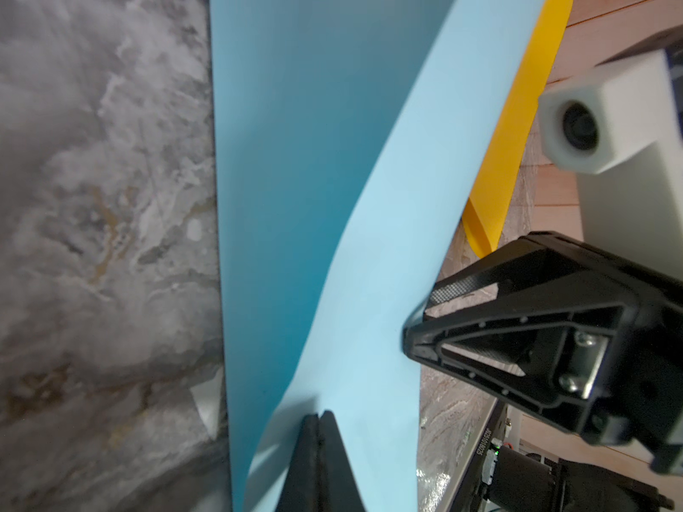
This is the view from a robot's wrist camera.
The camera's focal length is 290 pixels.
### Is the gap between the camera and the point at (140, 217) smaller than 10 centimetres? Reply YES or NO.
YES

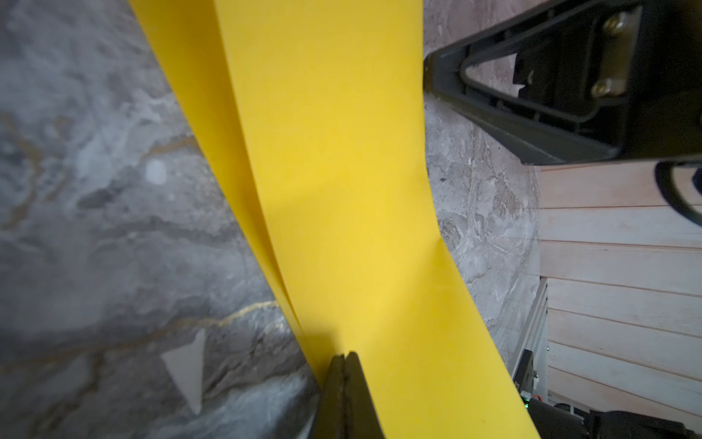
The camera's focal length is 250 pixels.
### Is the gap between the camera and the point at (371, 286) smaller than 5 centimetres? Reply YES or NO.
NO

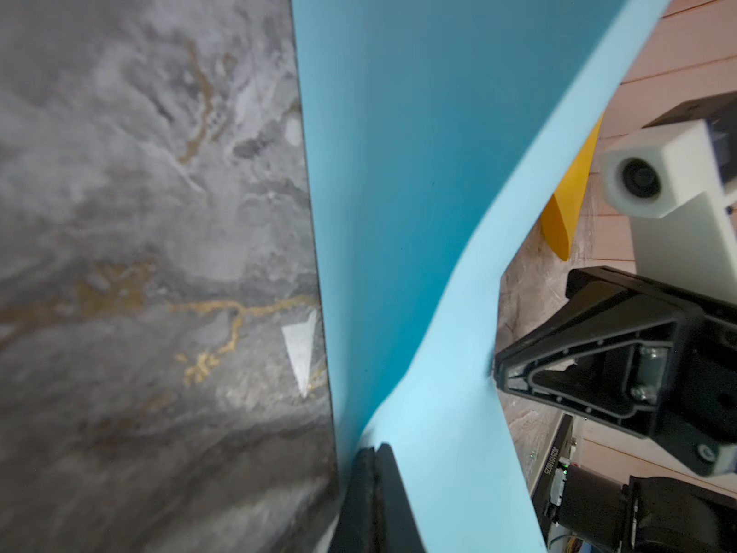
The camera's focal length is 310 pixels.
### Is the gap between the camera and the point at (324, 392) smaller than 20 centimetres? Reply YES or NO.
YES

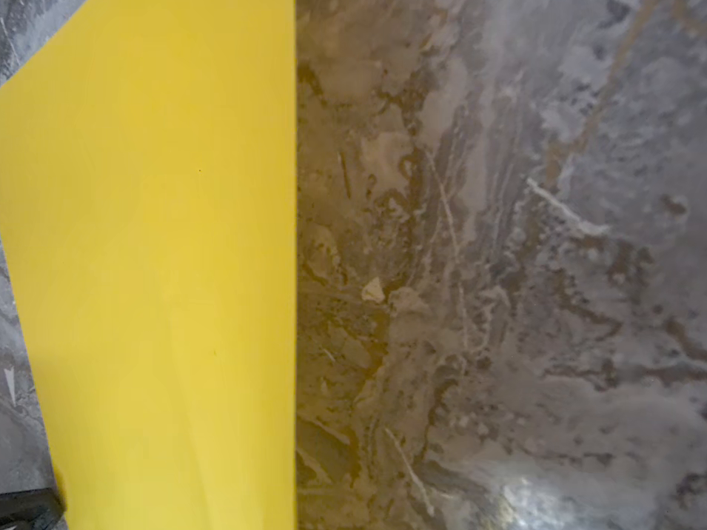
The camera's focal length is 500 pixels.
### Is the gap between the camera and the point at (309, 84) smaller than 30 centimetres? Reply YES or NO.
YES

